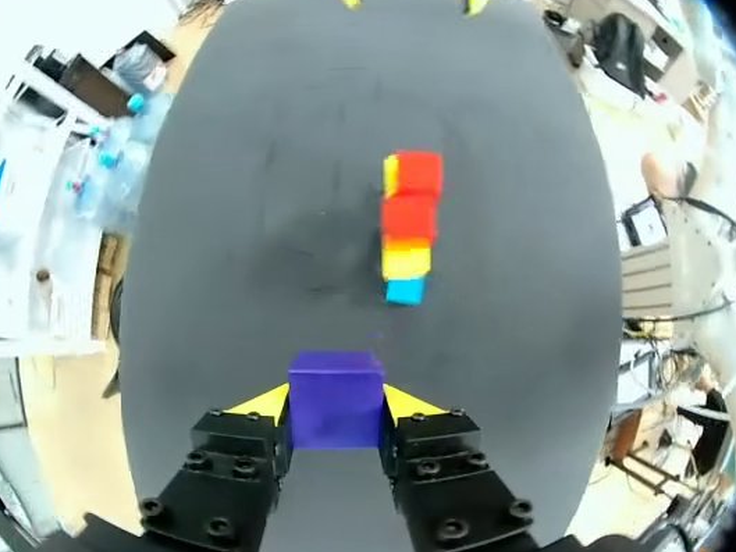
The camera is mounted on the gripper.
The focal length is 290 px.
If you crop this photo a little at a time from the top edge, which of the purple cube at x=336, y=385 or the small red plastic cube at x=406, y=214 gets cut off first?
A: the small red plastic cube B: the purple cube
A: the small red plastic cube

Is `depth(the purple cube at x=336, y=385) - depth(the small red plastic cube at x=406, y=214)` positive or negative?
A: positive B: negative
B: negative

